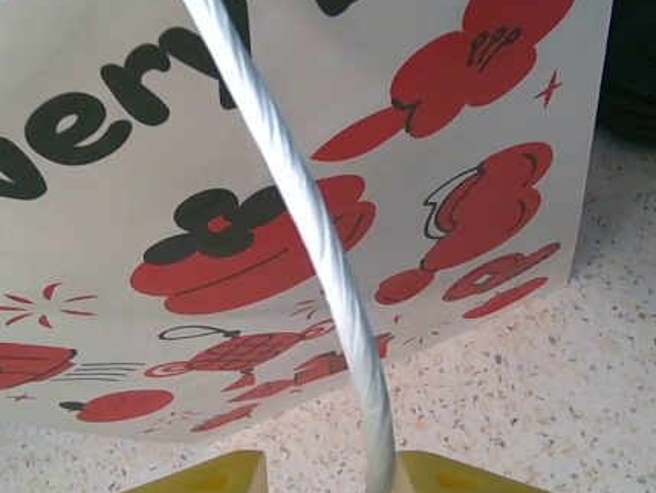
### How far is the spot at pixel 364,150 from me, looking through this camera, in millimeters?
Around 126 mm

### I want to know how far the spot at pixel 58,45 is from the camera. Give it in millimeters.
Around 79 mm

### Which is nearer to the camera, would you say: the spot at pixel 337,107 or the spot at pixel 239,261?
The spot at pixel 337,107

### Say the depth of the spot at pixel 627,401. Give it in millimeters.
Around 264 mm

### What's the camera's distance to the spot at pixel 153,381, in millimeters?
Around 197 mm

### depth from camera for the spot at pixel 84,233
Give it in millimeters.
Around 116 mm

